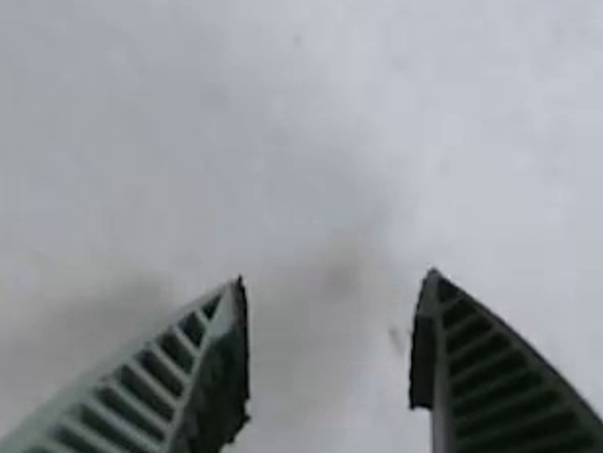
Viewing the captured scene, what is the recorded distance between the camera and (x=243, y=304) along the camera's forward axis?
12.3 cm

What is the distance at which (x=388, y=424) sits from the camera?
0.140m

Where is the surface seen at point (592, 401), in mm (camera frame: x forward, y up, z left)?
(141, -27, -45)

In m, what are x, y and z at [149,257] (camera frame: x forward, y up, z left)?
(0.137, -0.005, 0.023)

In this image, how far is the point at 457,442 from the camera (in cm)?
9.0

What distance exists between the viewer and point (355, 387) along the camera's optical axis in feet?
0.456

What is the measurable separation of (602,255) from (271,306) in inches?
2.04

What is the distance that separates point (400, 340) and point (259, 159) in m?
0.035

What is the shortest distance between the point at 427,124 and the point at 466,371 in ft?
0.165

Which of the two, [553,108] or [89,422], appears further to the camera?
[553,108]

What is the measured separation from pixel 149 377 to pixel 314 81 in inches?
2.09

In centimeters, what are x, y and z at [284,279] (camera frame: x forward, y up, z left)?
(13.8, -0.8, 0.3)

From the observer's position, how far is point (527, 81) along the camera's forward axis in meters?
0.137

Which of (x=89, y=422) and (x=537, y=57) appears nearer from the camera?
(x=89, y=422)

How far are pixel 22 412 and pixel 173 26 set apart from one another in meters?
0.063

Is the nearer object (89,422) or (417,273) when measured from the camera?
(89,422)

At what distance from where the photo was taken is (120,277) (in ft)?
0.449

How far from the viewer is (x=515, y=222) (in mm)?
138

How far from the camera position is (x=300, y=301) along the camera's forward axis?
0.452ft

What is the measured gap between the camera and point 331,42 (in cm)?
13.5
